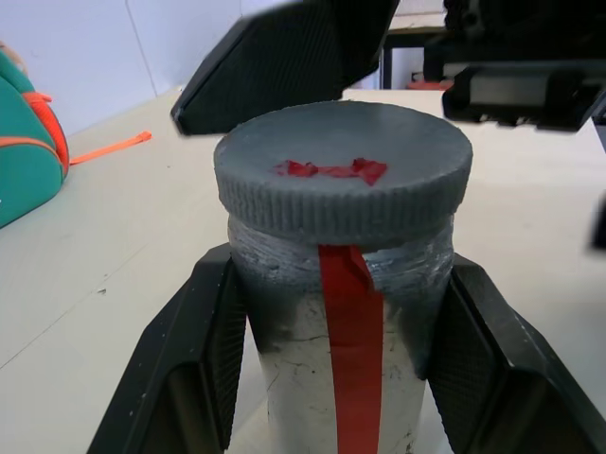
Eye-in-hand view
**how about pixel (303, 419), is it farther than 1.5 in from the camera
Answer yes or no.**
yes

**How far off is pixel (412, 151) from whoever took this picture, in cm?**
6.5

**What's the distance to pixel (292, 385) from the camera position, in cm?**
7.8

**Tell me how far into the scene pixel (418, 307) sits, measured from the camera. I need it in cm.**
6.7

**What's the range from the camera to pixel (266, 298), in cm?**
7.0

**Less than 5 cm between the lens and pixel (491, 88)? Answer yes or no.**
no

